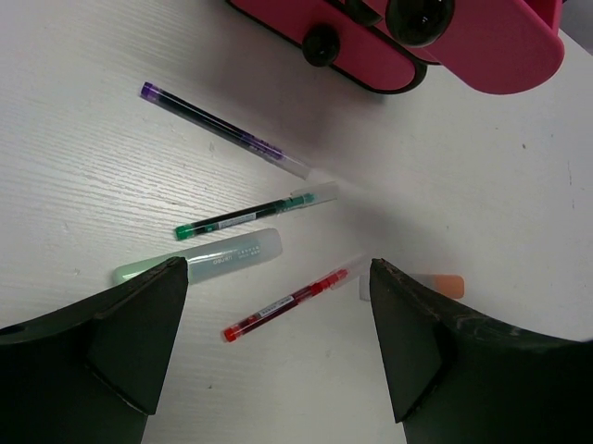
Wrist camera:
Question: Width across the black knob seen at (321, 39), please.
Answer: About 2.9 centimeters

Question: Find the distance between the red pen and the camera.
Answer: About 31.1 centimeters

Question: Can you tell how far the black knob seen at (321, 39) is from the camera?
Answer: About 28.0 centimeters

